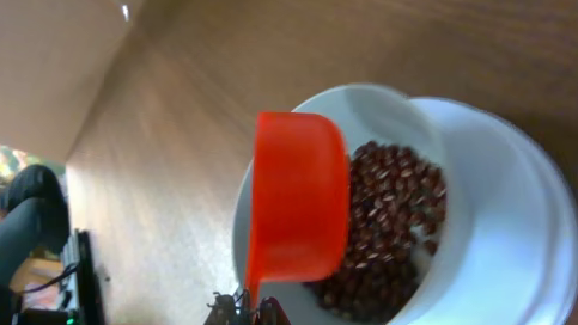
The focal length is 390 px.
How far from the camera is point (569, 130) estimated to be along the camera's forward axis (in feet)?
0.648

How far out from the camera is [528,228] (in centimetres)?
16.0

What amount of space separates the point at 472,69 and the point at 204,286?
28.0 cm

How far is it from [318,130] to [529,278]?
109mm

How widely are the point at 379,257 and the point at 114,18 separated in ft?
2.755

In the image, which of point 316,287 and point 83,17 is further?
point 83,17

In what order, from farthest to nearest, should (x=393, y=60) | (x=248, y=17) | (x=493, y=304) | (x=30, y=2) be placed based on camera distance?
1. (x=30, y=2)
2. (x=248, y=17)
3. (x=393, y=60)
4. (x=493, y=304)

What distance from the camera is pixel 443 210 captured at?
0.174 m

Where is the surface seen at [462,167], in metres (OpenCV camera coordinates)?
(0.077, 0.003, 0.181)

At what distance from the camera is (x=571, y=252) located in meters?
0.161

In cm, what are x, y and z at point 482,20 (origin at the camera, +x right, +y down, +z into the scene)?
(11.7, -8.6, 24.9)

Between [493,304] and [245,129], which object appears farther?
[245,129]

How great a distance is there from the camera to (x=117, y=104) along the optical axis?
73.9cm

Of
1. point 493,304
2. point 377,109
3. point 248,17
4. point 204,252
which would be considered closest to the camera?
point 493,304

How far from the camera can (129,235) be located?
51.2 cm

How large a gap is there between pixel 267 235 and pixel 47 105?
94.8 centimetres

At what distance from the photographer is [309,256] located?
10.1 centimetres

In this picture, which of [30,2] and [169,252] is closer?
[169,252]

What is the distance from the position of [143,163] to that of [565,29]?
0.498 metres

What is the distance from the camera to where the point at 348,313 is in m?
0.190

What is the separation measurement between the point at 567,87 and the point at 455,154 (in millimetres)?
72

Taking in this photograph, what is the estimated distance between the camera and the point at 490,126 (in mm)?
183

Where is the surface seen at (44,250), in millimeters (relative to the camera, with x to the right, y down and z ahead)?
(-883, 318, 1317)
